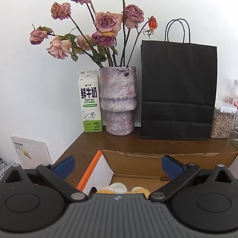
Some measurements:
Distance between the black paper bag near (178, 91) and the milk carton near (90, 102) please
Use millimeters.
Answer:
309
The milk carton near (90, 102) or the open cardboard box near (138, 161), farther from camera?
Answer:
milk carton
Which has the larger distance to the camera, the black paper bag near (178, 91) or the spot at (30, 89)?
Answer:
spot at (30, 89)
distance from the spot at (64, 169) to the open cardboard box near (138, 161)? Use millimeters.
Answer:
190
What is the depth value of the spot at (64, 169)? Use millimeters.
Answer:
115
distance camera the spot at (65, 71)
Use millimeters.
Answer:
571
